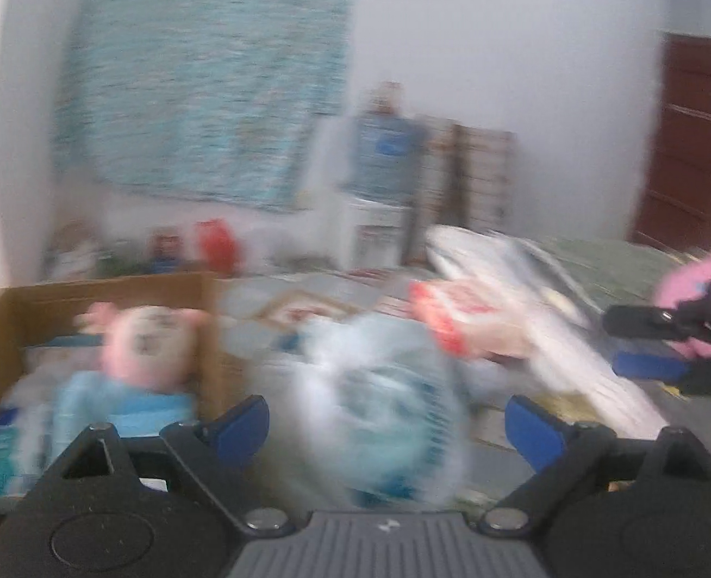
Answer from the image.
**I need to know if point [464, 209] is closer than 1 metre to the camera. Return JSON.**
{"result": false}

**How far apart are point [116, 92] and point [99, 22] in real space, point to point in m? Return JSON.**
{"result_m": 0.38}

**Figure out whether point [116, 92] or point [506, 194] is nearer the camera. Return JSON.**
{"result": "point [116, 92]"}

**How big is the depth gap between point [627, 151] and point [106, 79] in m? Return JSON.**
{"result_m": 0.77}

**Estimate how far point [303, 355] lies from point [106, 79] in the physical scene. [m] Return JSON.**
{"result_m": 1.80}

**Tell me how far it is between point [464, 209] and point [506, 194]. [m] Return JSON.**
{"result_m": 0.23}

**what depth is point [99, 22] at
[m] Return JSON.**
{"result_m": 1.27}

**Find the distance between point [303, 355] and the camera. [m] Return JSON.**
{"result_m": 0.37}

